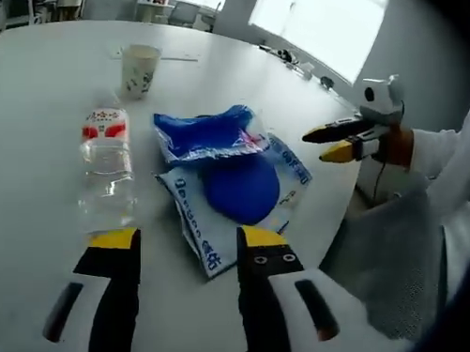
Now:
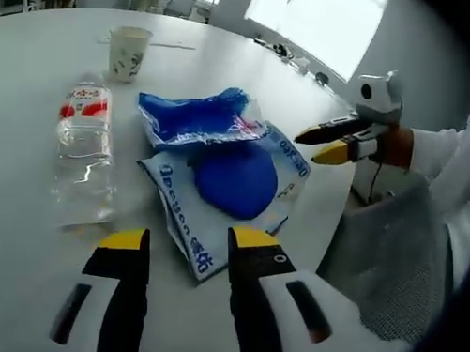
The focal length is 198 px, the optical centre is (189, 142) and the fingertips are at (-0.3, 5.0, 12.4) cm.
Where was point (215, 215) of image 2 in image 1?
[222, 221]
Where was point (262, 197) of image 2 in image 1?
[265, 204]
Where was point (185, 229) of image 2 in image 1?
[197, 233]
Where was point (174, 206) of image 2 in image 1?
[187, 214]
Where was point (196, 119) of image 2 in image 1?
[205, 136]
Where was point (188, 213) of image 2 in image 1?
[199, 219]
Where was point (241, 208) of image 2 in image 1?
[246, 215]
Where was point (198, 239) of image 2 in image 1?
[208, 242]
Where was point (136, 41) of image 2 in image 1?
[147, 61]
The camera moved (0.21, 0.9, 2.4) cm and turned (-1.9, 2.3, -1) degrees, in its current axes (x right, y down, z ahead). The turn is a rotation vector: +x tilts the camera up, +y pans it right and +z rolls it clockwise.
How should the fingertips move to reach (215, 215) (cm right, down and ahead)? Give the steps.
Match in image 1: (222, 221)
Lens distortion: small
With the camera's turn undone = (222, 221) rotated by (1.9, -2.3, 1) degrees = (212, 214)
Parallax in x = 212 - 215 = -3 px, too small to triangulate
Estimated depth ≈ 16.3 cm
Right of the camera ≈ 2.3 cm
Down from the camera ≈ 6.3 cm
Offset = (right, down, depth) - fingertips = (2.3, 6.3, 16.3) - (-0.3, 5.0, 12.4) = (2.6, 1.3, 3.9) cm
Is that point where the fingertips would close? no
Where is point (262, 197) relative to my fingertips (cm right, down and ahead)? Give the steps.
Match in image 1: (265, 204)
Lens distortion: small
With the camera's turn undone = (265, 204) rotated by (1.9, -2.3, 1) degrees = (254, 197)
Parallax in x = 254 - 262 = -8 px, too small to triangulate
Estimated depth ≈ 18.6 cm
Right of the camera ≈ 7.4 cm
Down from the camera ≈ 5.6 cm
Offset = (right, down, depth) - fingertips = (7.4, 5.6, 18.6) - (-0.3, 5.0, 12.4) = (7.7, 0.6, 6.2) cm
Is that point where the fingertips would close? no
